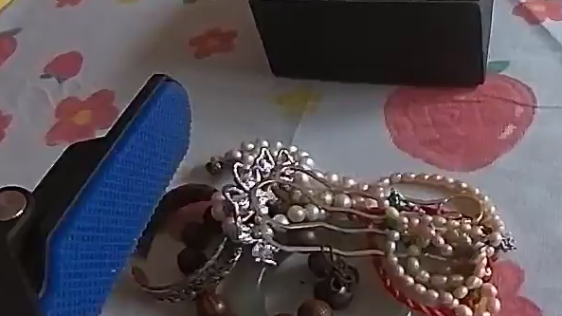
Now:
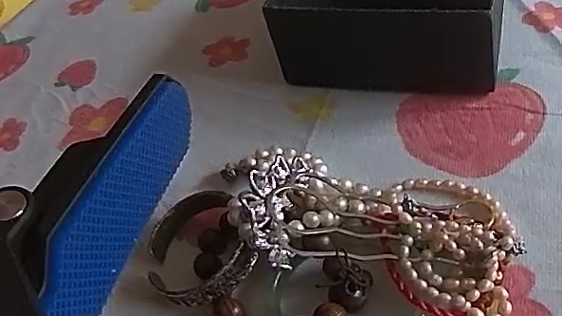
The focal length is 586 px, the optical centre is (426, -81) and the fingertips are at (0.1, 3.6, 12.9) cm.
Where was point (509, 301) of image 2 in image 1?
[497, 298]
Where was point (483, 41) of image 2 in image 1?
[472, 33]
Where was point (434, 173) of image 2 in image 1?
[422, 167]
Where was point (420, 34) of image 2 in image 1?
[408, 25]
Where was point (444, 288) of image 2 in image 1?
[431, 285]
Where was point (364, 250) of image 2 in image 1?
[350, 246]
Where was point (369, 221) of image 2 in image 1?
[355, 216]
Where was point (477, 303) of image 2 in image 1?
[465, 300]
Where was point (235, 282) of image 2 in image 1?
[218, 277]
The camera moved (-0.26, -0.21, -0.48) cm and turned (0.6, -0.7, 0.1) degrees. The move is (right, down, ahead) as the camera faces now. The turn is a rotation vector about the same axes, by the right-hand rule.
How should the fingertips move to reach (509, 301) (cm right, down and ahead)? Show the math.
In image 1: (497, 298)
Lens distortion: too large to triangulate
Estimated depth ~ 19.9 cm
Right of the camera ~ 3.4 cm
Down from the camera ~ 15.5 cm
Offset = (right, down, depth) - fingertips = (3.4, 15.5, 19.9) - (0.1, 3.6, 12.9) = (3.3, 11.9, 7.0) cm
If I closed now, would that point be between the fingertips? no
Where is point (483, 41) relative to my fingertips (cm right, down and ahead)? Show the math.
In image 1: (472, 33)
Lens distortion: small
With the camera's turn undone = (472, 33) rotated by (-0.6, 0.7, -0.1) degrees = (480, 39)
Shift in x = 480 - 483 = -3 px, too small to triangulate
Estimated depth ~ 29.8 cm
Right of the camera = (x - centre x) * depth / focal length = (483 - 426) * 29.8 / 586 = 2.9 cm
Down from the camera = (y - centre y) * depth / focal length = (41 - (-81)) * 29.8 / 586 = 6.2 cm
Offset = (right, down, depth) - fingertips = (2.9, 6.2, 29.8) - (0.1, 3.6, 12.9) = (2.8, 2.6, 16.9) cm
If I closed now, would that point be between the fingertips? no
